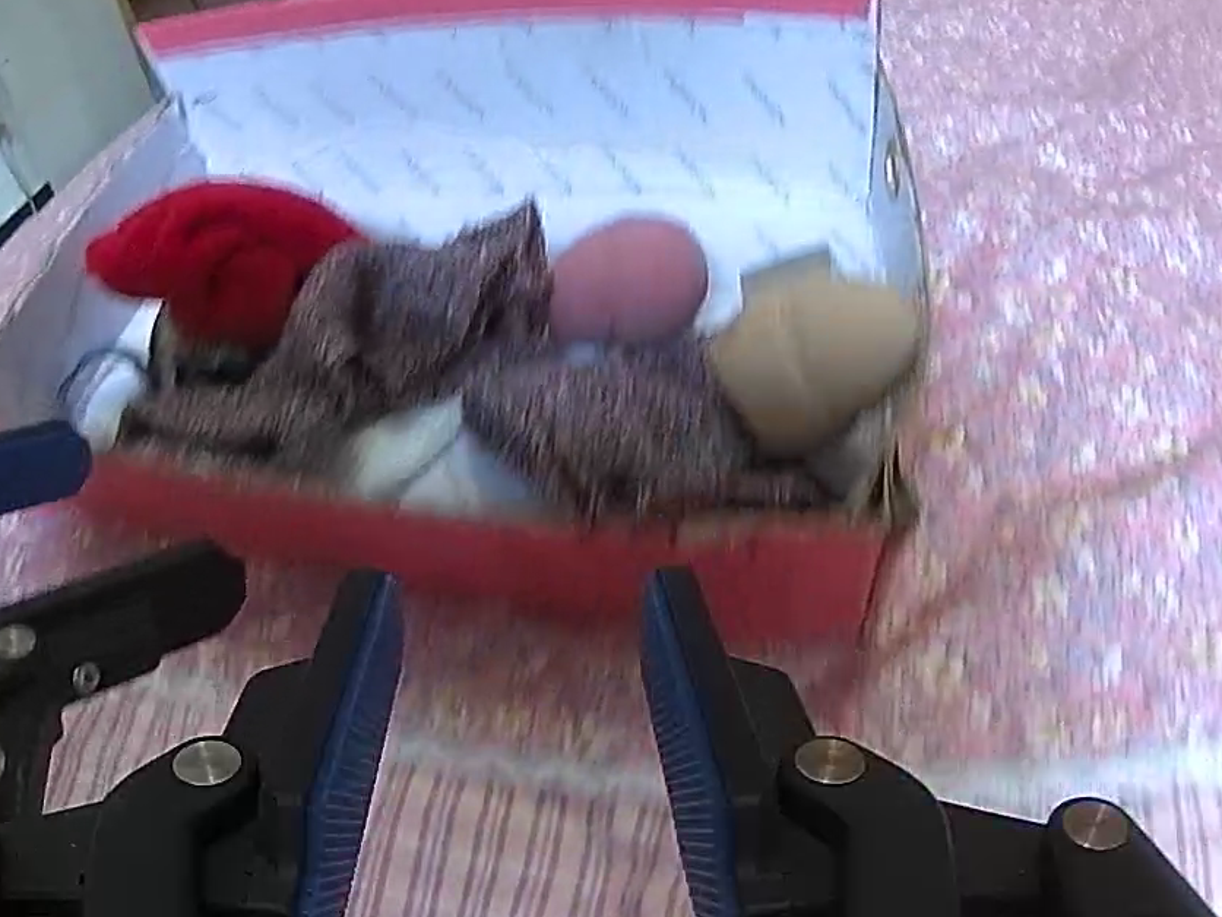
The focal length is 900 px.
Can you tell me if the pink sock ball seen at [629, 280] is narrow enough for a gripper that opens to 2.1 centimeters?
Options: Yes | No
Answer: No
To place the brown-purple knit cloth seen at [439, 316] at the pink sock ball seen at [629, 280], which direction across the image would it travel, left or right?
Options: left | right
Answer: right
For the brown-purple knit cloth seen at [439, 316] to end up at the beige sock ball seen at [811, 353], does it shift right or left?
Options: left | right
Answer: right
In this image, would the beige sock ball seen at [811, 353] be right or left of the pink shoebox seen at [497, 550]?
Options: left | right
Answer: right
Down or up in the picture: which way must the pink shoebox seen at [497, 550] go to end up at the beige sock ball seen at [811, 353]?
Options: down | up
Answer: up
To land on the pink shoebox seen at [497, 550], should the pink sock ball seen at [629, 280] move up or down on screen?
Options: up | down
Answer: down
